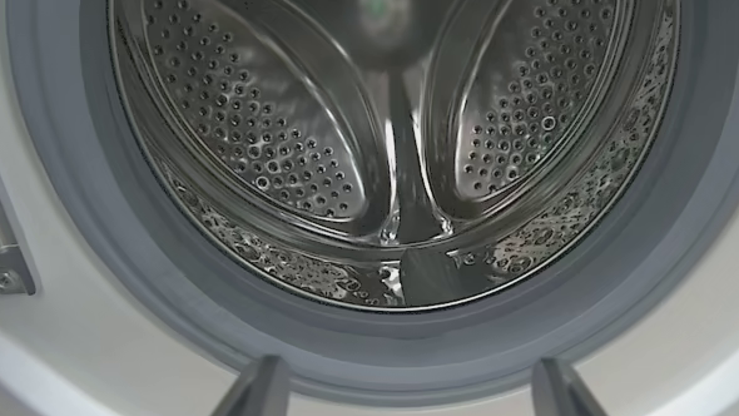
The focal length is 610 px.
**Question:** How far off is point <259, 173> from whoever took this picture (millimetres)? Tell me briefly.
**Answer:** From the viewpoint of this photo, point <259, 173> is 664 mm away.

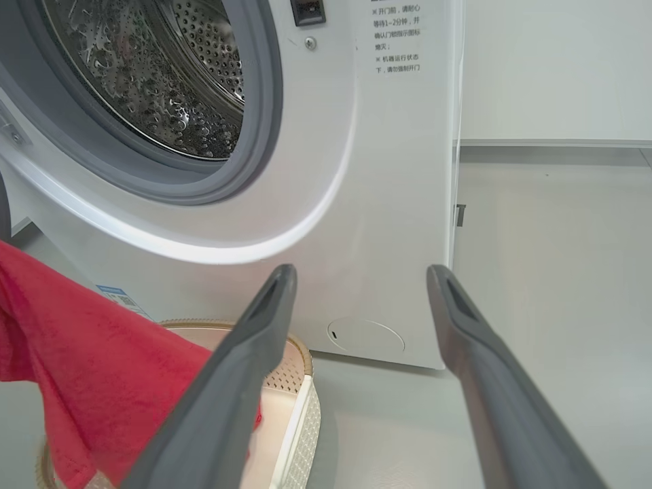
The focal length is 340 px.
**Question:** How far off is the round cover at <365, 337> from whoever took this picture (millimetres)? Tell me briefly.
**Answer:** From the viewpoint of this photo, the round cover at <365, 337> is 444 mm away.

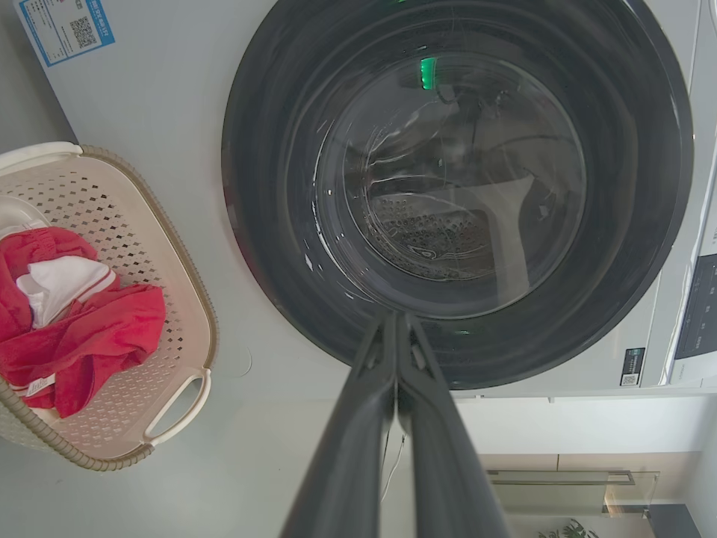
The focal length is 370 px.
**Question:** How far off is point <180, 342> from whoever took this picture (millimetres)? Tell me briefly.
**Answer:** From the viewpoint of this photo, point <180, 342> is 471 mm away.

